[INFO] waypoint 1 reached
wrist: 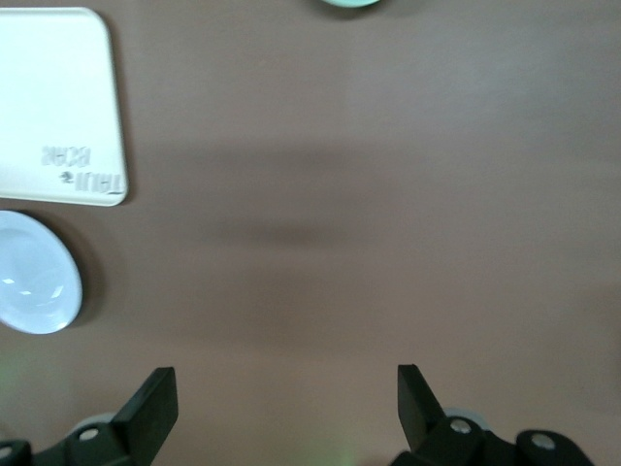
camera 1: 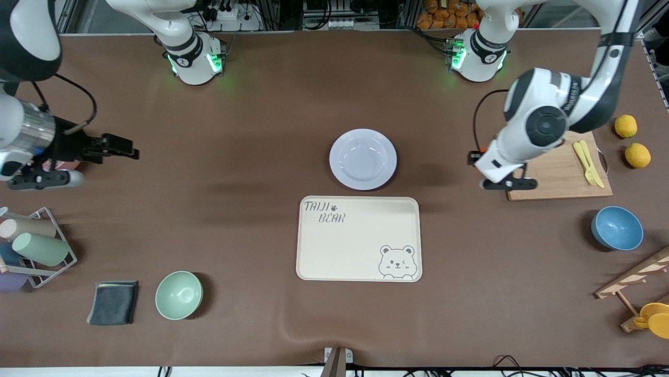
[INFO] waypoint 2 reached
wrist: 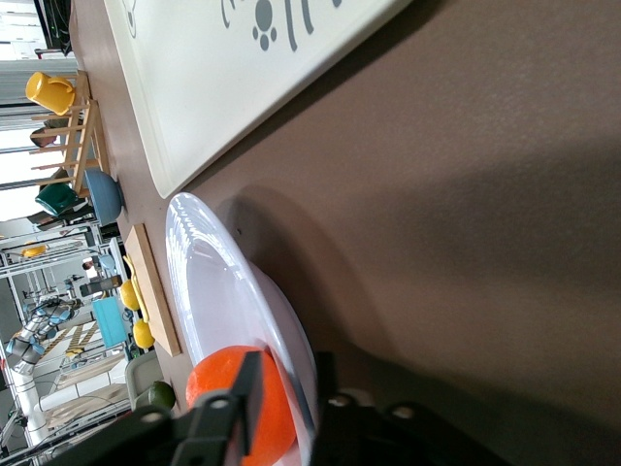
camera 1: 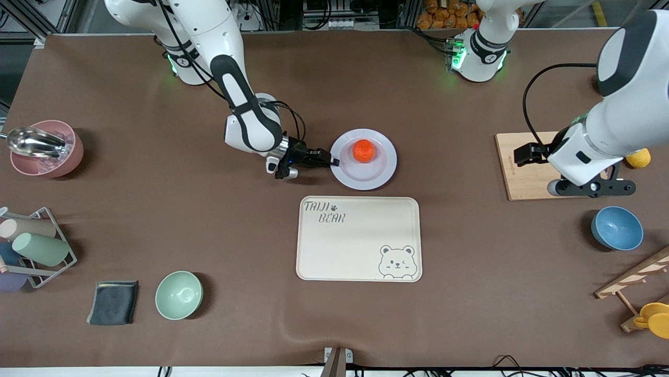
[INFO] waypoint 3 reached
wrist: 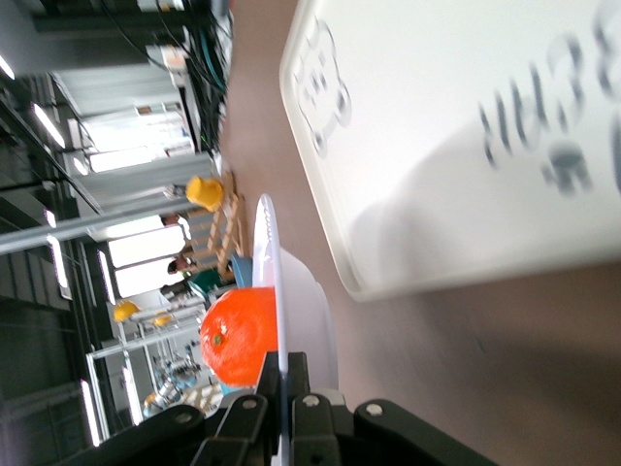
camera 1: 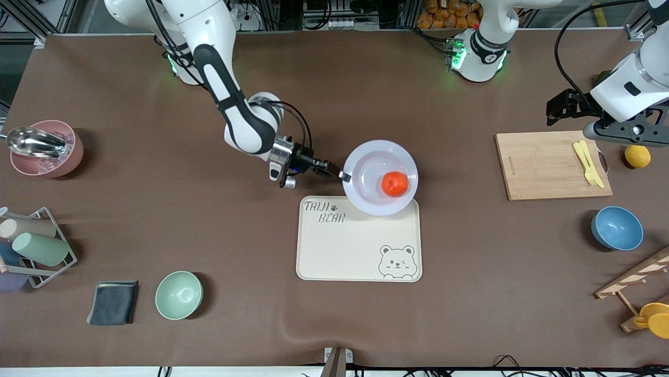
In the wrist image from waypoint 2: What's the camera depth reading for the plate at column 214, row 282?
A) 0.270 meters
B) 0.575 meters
A)
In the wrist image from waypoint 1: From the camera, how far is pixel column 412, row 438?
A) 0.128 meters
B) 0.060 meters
A)
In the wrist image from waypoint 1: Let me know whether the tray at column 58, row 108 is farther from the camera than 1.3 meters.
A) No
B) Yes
A)
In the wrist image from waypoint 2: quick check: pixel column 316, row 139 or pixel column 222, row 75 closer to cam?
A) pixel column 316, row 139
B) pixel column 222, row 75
A)
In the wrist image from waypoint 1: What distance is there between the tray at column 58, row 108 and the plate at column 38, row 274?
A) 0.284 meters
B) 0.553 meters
A)
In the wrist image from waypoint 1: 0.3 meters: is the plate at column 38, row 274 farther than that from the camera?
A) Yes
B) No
A)
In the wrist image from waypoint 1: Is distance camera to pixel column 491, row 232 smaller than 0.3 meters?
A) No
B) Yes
A)
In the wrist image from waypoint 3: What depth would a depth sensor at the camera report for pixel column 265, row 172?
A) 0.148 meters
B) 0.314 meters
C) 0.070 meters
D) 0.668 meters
D)
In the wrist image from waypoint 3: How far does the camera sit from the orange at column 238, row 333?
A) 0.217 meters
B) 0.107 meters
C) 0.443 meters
A)
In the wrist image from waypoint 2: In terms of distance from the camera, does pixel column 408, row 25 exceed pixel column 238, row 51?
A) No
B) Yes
A)
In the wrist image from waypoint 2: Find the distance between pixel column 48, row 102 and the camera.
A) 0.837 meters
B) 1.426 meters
A)
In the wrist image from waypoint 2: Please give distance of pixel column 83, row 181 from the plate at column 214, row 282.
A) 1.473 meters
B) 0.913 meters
B)
